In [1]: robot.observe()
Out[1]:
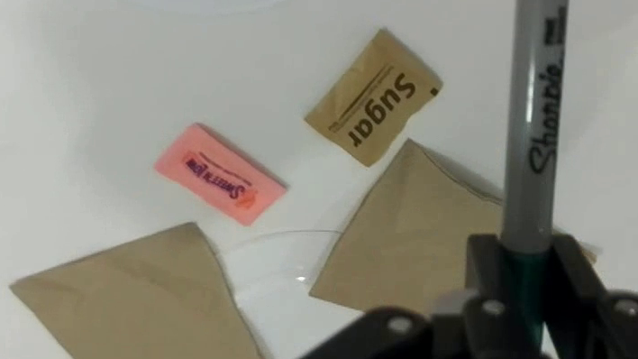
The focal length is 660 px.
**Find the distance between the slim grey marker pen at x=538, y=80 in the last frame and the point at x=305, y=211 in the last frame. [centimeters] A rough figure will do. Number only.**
25

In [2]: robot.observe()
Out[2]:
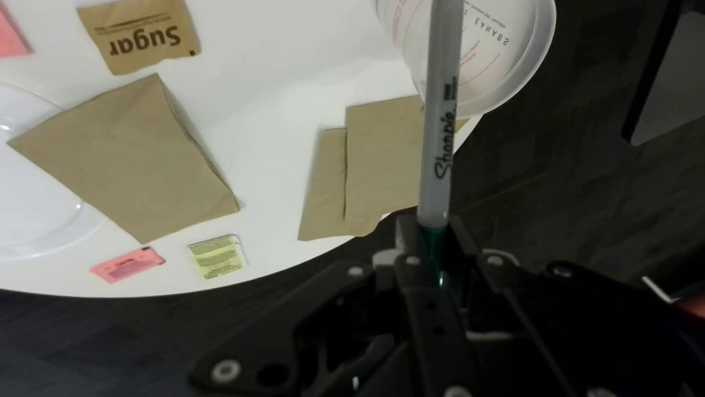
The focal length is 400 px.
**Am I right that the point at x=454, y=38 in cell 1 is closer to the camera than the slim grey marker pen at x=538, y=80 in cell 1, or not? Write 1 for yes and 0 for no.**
0

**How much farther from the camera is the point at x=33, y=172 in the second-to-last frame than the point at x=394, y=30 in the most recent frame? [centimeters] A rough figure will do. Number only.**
8

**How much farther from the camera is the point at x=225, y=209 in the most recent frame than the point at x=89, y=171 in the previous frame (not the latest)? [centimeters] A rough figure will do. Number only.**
6

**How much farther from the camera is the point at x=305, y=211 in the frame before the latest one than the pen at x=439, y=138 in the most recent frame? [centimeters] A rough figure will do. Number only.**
24

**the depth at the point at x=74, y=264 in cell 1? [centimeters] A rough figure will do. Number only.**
39

